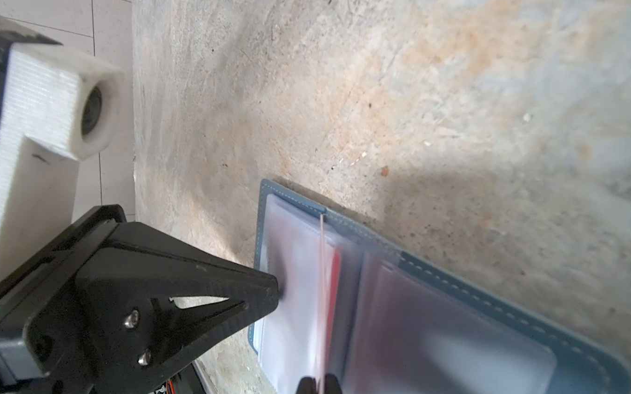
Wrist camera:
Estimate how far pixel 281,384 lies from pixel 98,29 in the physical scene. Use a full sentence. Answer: The distance separating pixel 98,29 and pixel 281,384 is roughly 22.5 inches.
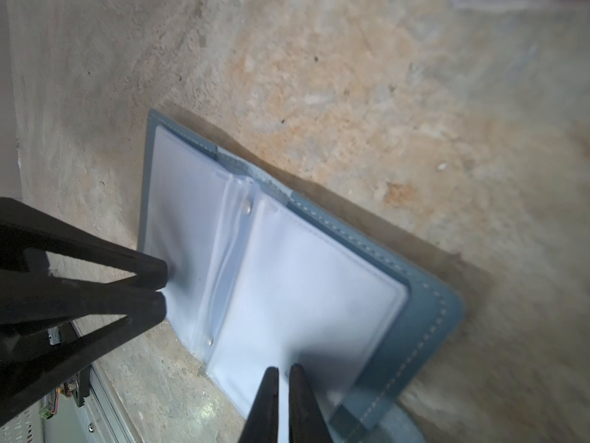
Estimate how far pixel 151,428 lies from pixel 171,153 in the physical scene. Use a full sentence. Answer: The distance separating pixel 171,153 and pixel 151,428 is roughly 8.2 inches.
